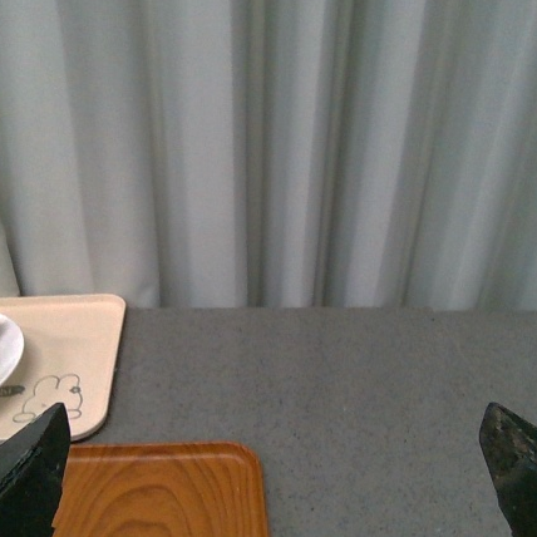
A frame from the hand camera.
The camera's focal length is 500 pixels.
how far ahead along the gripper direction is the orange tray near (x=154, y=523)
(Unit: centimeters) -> Still 17.8 centimeters.
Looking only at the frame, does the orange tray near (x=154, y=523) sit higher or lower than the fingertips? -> The orange tray near (x=154, y=523) is lower in the frame.
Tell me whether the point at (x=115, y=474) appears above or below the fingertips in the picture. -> In the picture, the point at (x=115, y=474) is below the fingertips.
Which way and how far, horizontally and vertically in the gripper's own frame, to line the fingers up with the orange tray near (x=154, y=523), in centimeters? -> You'd move 6.3 centimeters to the left and 27.9 centimeters down.
